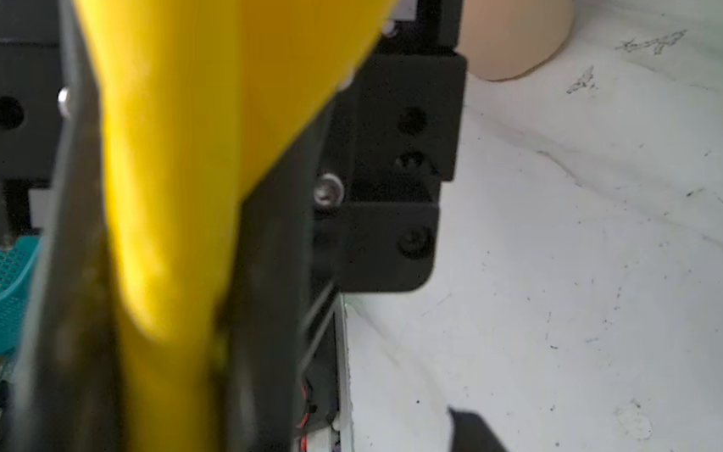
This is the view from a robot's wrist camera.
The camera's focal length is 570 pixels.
### Compared to pixel x=693, y=371, how much farther from the lens is pixel x=687, y=172 (mm)? Answer in JSON.
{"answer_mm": 50}

### For this image, determine the depth of pixel x=421, y=108. Report lengths in mm. Answer in JSON.
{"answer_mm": 117}

### the depth at pixel x=537, y=212 (mm)? Answer in JSON.
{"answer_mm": 428}

### Which is closer to where the photo was taken from, pixel x=661, y=297 or pixel x=515, y=196? Answer in JSON.
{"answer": "pixel x=661, y=297"}

### Depth estimate for pixel x=505, y=259, please. Report lengths in mm. Answer in JSON.
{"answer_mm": 426}

### Tell me the distance between pixel x=505, y=259 and pixel x=687, y=172. Report lengths in mm. Answer in JSON.
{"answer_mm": 125}

